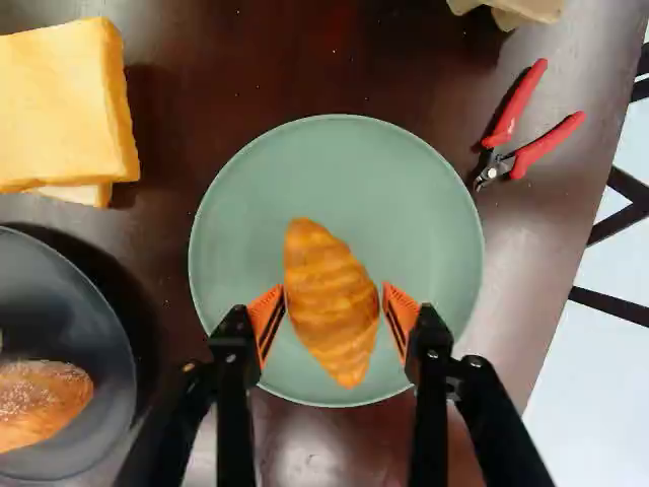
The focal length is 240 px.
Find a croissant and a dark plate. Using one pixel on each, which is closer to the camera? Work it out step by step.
Croissant: pixel (334, 304), depth ≈ 15.6 cm
Dark plate: pixel (96, 350), depth ≈ 22.3 cm
Comparison: 15.6 < 22.3
Closer to the camera: croissant
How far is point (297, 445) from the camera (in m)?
0.25
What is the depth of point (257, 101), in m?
0.21
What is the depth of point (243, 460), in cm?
8.1
